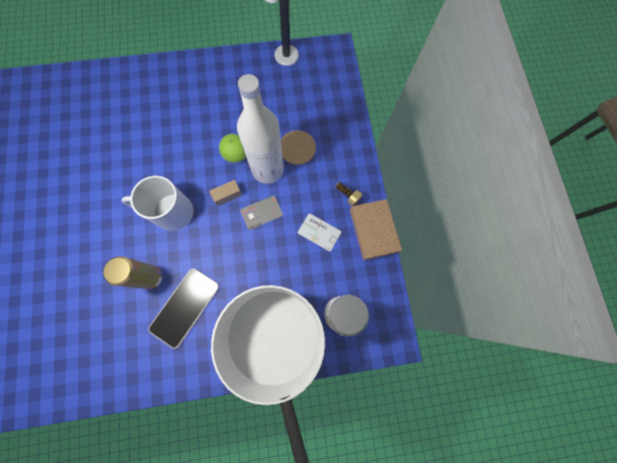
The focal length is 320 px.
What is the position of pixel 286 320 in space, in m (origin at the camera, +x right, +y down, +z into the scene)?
(-0.046, 0.190, 0.684)

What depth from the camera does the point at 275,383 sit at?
0.66 meters

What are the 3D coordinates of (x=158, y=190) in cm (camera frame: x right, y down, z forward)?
(-32.7, -9.0, 70.0)

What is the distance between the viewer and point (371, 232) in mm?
708

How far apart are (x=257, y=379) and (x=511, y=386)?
139.3 cm

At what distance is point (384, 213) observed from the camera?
28.32 inches

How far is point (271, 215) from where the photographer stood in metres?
0.74

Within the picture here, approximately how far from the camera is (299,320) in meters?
0.68

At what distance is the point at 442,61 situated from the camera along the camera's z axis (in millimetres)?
877

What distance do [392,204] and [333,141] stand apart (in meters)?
0.73

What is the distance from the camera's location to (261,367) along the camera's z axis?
66.1 centimetres

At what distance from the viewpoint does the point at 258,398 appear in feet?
1.84

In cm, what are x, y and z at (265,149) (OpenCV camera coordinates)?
(-8.0, -15.3, 59.6)

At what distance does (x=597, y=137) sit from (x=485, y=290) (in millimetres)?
1657

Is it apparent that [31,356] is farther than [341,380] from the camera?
No

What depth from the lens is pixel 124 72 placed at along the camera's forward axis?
2.672 feet

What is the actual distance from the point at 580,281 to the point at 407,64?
1.70 m

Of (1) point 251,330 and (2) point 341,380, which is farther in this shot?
(2) point 341,380

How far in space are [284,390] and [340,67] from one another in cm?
77.6

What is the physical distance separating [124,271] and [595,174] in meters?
2.25
